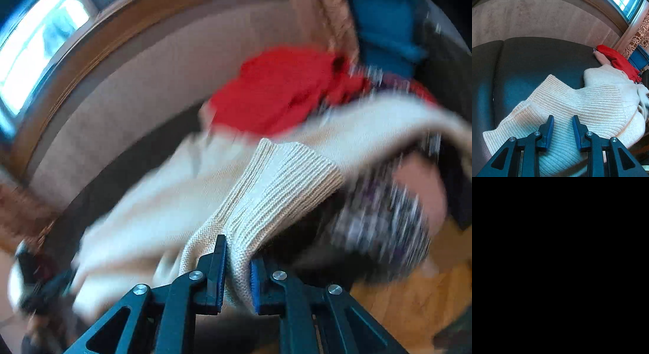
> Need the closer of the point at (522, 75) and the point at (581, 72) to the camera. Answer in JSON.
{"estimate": "point at (522, 75)"}
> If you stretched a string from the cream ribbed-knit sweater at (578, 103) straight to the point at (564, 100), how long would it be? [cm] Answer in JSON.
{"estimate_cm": 2.6}
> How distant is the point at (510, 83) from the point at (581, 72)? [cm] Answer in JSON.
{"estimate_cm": 21.4}
